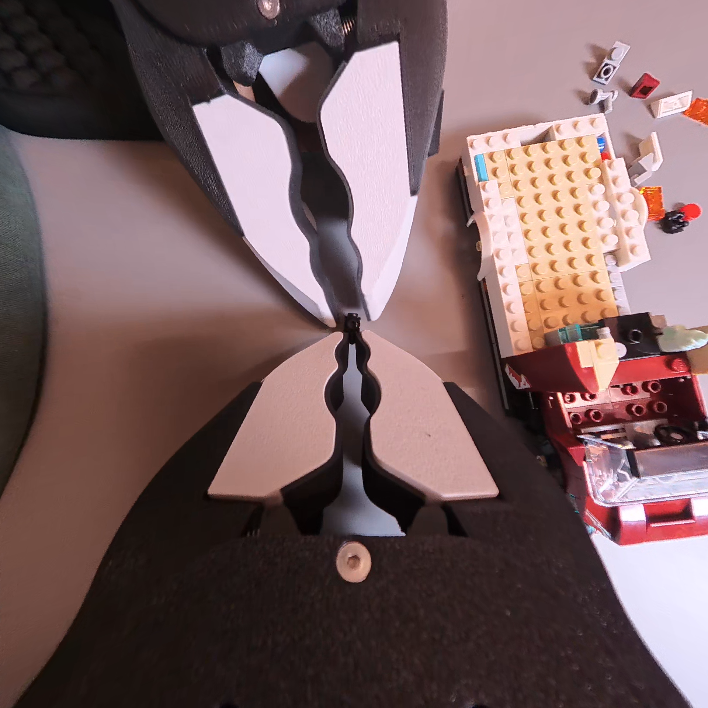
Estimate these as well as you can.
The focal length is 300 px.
What's the straight distance from the half-built Lego model seen at <555, 229> over to point <540, 144>, in m? 0.042 meters
The pale table seen at <153, 245> closer than 0.078 meters to the lens? Yes or no? no
Who's farther from the camera here, the half-built Lego model seen at <555, 229> or point <444, 429>? the half-built Lego model seen at <555, 229>
If you stretched a string from point <606, 53> straight to point <262, 396>, how long would it be, in m? 0.253 meters
Quick one: point <525, 317> nearer the lens than point <606, 53>? Yes or no? yes
How far off is point <262, 396> from whoever took this picture, in m? 0.090 meters
